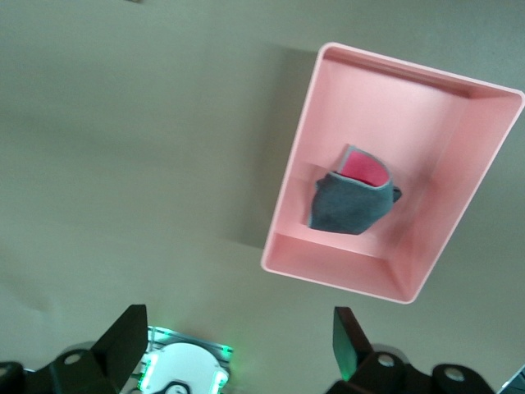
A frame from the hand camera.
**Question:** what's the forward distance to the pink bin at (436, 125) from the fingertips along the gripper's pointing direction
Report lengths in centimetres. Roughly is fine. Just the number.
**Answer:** 32

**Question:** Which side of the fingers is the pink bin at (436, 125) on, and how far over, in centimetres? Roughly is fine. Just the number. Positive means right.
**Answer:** +27

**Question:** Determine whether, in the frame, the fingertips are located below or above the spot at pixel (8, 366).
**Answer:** above

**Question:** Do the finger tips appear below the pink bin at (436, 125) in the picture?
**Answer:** yes

